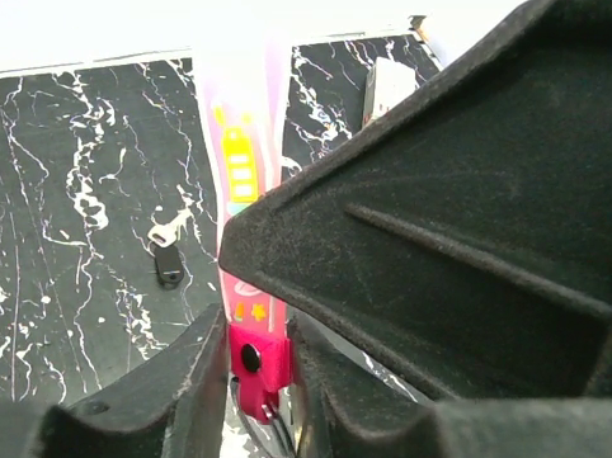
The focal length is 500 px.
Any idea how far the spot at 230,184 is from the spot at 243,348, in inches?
1.6 inches.
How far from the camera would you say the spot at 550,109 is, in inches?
3.0 inches.
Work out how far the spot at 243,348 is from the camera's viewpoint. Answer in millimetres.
124 millimetres.
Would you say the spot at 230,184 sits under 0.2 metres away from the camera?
Yes.
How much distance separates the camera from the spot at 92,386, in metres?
0.374 metres.
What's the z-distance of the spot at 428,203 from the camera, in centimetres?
8.7 centimetres.
